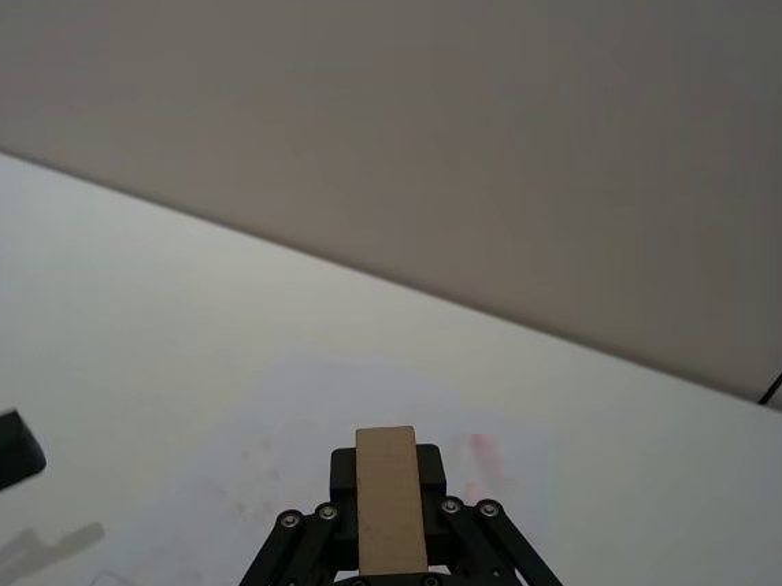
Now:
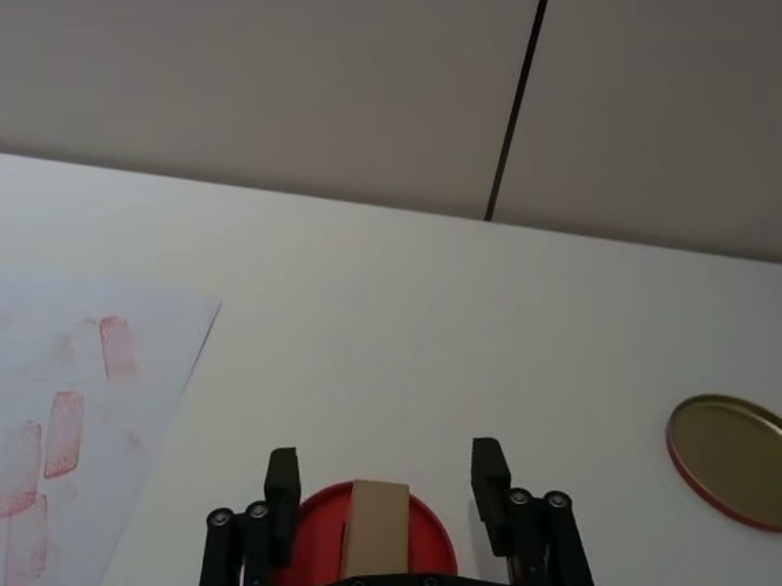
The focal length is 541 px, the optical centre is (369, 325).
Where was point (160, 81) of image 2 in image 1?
[515, 248]
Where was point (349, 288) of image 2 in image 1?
[659, 449]
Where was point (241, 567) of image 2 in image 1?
on the gripper
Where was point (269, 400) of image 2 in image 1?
[612, 538]
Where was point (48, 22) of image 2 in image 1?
[445, 196]
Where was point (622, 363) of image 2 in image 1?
out of view
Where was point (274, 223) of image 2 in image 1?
[585, 375]
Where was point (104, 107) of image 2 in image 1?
[459, 256]
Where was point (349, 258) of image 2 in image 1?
[654, 420]
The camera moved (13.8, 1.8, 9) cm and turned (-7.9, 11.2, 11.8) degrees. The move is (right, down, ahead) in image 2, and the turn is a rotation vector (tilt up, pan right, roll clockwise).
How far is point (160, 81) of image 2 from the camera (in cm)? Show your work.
In image 1: (515, 248)
Lens distortion: small
With the camera's turn undone = (515, 248) rotated by (7.9, -11.2, -11.8) degrees = (383, 156)
Parallax in x = 383 − 160 = 223 px
Pixels from centre = 383 − 369 = 14 px
Depth = (focal length × move right − pixels from centre × move ahead) / parallax = (541 × 13.8 − 14 × 9) / 223 = (7465.8 − 126) / 223 = 7339.8 / 223 = 32.9 cm
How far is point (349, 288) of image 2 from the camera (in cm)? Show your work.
In image 1: (659, 449)
Lens distortion: small
With the camera's turn undone = (659, 449) rotated by (7.9, -11.2, -11.8) degrees = (542, 321)
Parallax in x = 542 − 349 = 193 px
Pixels from centre = 542 − 369 = 173 px
Depth = (focal length × move right − pixels from centre × move ahead) / parallax = (541 × 13.8 − 173 × 9) / 193 = (7465.8 − 1557) / 193 = 5908.8 / 193 = 30.6 cm
